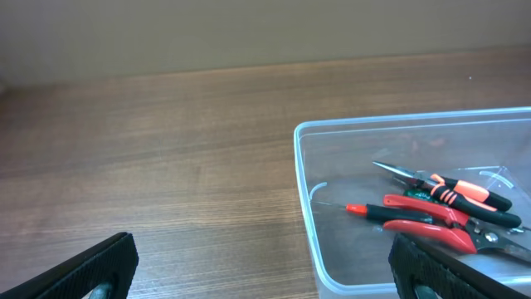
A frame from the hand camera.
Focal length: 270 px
The lateral correction needed for the container at <469, 145> is to the right.
Projected onto the approach axis, the distance from the fingertips to the container at <469, 145> comes to 24.5 centimetres.
